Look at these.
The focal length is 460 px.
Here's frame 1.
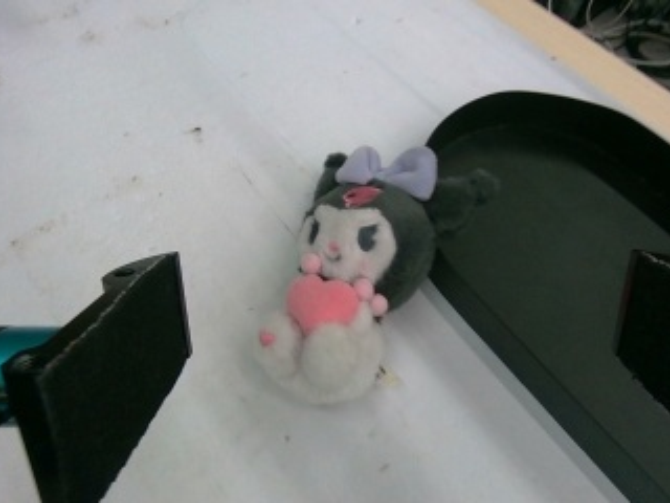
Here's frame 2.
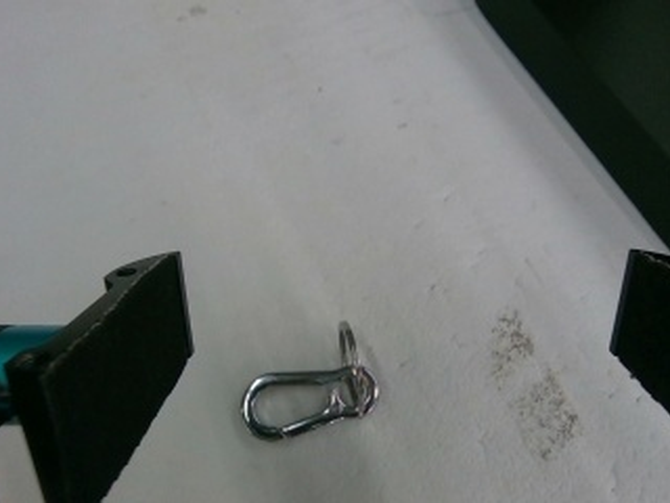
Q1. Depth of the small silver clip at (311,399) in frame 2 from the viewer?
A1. About 165mm from the camera.

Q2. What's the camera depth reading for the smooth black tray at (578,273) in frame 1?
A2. Around 243mm.

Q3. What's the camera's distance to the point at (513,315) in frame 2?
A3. Approximately 179mm.

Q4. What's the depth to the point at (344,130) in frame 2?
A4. The camera is 213mm from the point at (344,130) in frame 2.

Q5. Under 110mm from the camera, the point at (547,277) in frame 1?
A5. No.

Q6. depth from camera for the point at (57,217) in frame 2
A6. Roughly 192mm.

